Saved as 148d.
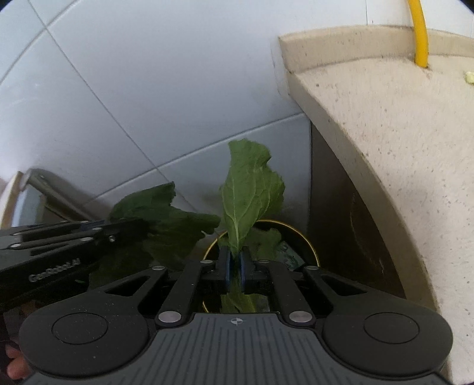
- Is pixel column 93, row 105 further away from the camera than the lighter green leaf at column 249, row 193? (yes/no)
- Yes.
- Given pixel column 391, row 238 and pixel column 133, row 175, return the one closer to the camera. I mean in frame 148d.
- Pixel column 391, row 238.
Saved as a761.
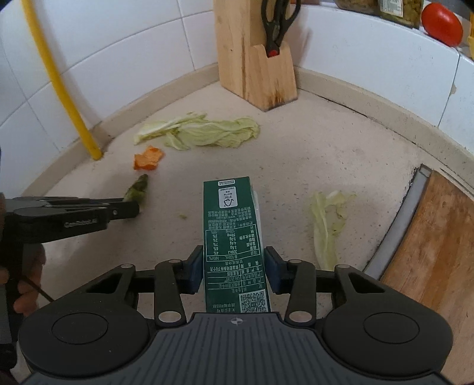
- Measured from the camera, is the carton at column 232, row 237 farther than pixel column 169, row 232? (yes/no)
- No.
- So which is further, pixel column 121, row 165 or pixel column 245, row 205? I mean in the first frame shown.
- Pixel column 121, row 165.
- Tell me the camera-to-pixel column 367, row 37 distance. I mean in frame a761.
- 8.6 inches.
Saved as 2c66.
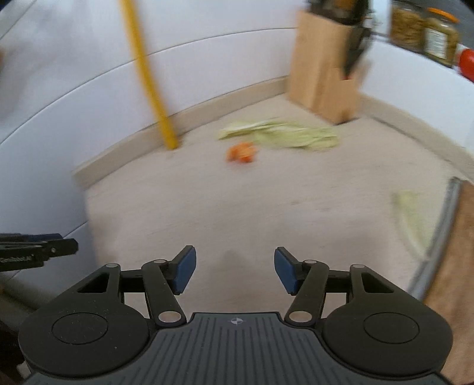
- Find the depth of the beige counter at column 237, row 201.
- 10.6 inches.
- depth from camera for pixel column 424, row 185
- 9.8 inches.
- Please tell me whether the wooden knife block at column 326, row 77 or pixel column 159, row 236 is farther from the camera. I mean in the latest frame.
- The wooden knife block at column 326, row 77.
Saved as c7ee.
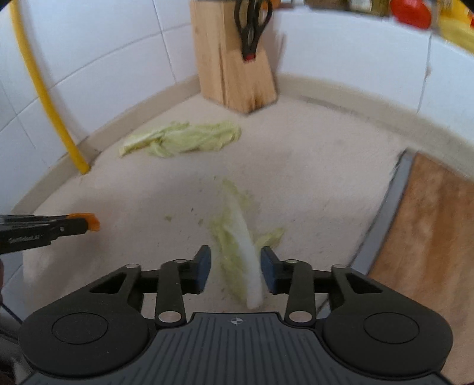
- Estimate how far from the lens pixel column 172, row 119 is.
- 15.3 inches.
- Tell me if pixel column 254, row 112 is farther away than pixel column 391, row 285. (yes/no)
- Yes.
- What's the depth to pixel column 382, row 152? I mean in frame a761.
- 9.8 inches.
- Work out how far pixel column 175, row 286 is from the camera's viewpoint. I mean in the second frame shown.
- 2.9 inches.
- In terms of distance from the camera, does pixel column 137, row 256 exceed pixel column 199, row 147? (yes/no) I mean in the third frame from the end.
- No.
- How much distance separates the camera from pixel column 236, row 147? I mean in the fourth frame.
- 11.5 inches.
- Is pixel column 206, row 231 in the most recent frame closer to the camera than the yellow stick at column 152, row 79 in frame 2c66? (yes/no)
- Yes.
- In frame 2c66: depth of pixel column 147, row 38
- 10.3 inches.
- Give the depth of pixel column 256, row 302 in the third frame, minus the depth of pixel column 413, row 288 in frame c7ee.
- 2.8 inches.
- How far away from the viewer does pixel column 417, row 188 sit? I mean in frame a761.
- 7.9 inches.
